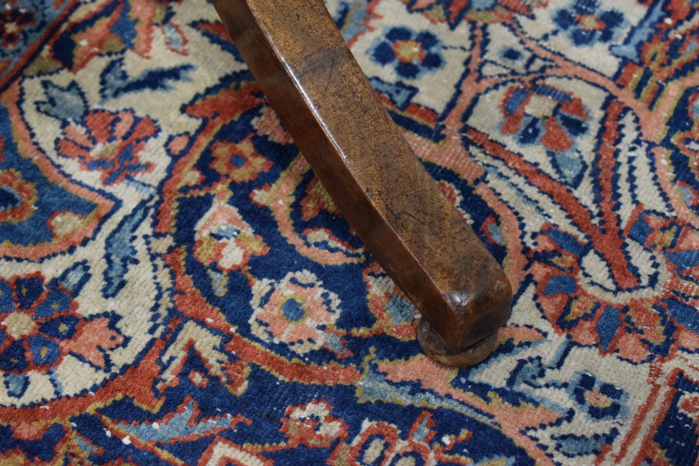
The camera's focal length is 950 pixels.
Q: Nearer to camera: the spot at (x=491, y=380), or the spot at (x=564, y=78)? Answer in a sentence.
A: Between the spot at (x=564, y=78) and the spot at (x=491, y=380), the nearer to the camera turns out to be the spot at (x=491, y=380).
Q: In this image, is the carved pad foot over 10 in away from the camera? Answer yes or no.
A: yes
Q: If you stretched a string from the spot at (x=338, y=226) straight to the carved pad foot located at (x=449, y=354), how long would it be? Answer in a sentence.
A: Between the spot at (x=338, y=226) and the carved pad foot located at (x=449, y=354), the distance is 4.3 in.
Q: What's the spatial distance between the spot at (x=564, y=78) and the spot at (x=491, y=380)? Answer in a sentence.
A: The 3D distance between the spot at (x=564, y=78) and the spot at (x=491, y=380) comes to 8.7 in.
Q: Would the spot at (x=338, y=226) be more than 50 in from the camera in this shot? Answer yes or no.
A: no
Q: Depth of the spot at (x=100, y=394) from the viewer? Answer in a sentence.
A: The distance between the lens and the spot at (x=100, y=394) is 21.0 in.
